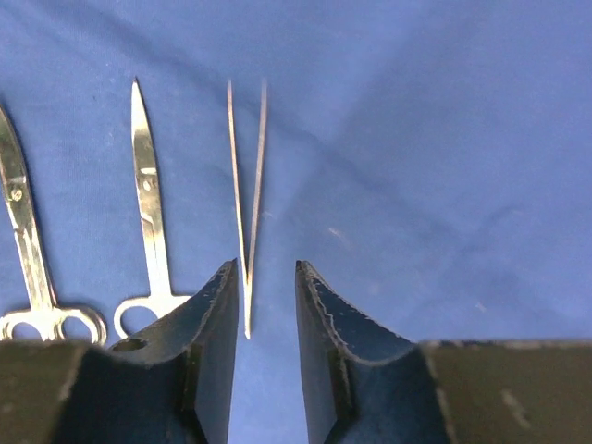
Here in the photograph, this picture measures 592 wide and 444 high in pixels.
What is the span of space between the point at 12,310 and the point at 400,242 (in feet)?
0.675

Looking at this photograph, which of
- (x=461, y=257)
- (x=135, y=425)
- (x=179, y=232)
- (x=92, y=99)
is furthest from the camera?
(x=461, y=257)

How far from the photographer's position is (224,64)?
7.02 inches

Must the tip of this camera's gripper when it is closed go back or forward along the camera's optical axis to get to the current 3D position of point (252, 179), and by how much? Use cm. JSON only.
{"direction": "forward", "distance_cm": 4.5}

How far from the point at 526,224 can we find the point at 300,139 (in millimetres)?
130

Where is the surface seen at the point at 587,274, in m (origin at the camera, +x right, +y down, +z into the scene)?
(0.163, 0.029, 0.232)

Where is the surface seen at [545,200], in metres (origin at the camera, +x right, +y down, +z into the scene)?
(0.130, -0.011, 0.217)

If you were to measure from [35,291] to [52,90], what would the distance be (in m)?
0.100

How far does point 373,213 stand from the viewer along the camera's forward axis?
0.677ft

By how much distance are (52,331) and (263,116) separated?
155 millimetres

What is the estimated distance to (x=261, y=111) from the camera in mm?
186

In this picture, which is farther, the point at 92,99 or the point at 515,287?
the point at 515,287

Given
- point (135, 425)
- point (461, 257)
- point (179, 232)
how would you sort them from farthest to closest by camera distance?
1. point (461, 257)
2. point (179, 232)
3. point (135, 425)

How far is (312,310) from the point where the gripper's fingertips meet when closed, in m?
0.053

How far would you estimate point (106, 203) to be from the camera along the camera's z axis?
18.9 centimetres

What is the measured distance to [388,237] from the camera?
211 millimetres

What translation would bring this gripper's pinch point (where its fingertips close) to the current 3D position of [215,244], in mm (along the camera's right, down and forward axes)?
(-30, -6, 52)

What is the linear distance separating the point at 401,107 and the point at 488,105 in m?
0.043

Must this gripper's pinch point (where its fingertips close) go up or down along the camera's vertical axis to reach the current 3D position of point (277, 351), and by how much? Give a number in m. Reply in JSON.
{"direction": "down", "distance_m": 0.054}

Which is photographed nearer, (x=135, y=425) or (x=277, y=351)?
(x=135, y=425)

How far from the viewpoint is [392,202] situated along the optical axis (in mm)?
206

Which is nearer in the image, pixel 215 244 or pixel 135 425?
pixel 135 425

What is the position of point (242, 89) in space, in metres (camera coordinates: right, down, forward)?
(-0.025, -0.061, 0.182)

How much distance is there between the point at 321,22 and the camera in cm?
17.9

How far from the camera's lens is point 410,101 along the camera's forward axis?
194 mm

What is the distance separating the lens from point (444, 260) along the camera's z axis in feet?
0.718

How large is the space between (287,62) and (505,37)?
0.336 ft
